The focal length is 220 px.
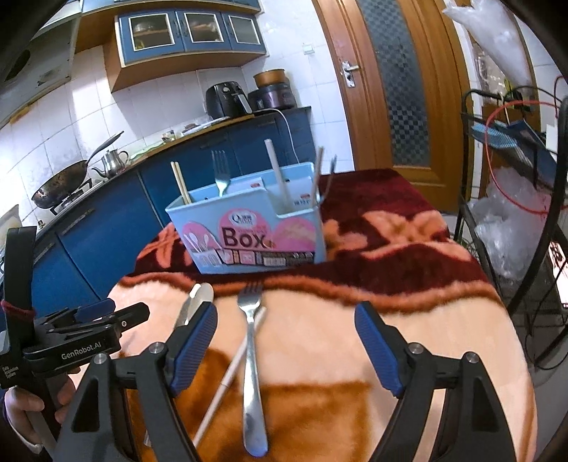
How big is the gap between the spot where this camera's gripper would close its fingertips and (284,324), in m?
0.08

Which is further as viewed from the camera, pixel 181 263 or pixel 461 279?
pixel 181 263

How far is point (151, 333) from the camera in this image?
0.22 meters

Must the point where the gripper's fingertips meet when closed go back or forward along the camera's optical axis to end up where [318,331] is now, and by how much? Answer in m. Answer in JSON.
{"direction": "forward", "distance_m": 0.052}

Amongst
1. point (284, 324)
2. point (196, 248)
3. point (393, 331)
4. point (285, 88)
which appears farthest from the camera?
point (285, 88)

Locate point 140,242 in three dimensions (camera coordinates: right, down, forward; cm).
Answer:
(-54.2, -1.8, 69.2)

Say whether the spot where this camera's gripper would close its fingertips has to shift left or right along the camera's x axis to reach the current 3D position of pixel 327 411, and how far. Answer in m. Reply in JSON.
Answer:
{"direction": "right", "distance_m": 0.029}

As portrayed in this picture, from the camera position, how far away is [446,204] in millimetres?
1153

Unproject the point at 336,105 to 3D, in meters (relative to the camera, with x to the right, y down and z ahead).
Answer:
(0.355, -0.968, 1.235)

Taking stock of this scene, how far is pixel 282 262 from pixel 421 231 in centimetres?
19.8

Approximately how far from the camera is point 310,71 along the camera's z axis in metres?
1.15

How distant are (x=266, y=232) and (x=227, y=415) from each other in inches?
7.37

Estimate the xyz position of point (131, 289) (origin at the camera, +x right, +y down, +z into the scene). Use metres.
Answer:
(-0.267, 0.075, 0.307)

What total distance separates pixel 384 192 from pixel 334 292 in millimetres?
250

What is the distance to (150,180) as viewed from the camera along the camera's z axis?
67.4 cm

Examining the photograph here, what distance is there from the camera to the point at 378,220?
294mm

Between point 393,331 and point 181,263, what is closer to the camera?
point 393,331

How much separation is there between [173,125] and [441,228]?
57.67 inches

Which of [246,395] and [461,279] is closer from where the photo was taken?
[246,395]

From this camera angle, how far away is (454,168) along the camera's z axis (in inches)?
39.09

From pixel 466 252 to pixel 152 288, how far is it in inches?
17.53

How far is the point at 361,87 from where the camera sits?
998 mm

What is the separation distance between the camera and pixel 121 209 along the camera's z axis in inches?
23.88

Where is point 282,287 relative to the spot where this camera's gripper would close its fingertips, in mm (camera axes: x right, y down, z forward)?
(-3, 8, 110)

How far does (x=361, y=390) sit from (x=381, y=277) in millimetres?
119

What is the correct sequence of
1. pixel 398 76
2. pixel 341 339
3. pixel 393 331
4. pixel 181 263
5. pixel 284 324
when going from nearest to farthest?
1. pixel 393 331
2. pixel 341 339
3. pixel 284 324
4. pixel 181 263
5. pixel 398 76

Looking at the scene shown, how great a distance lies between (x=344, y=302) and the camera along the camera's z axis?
201 millimetres
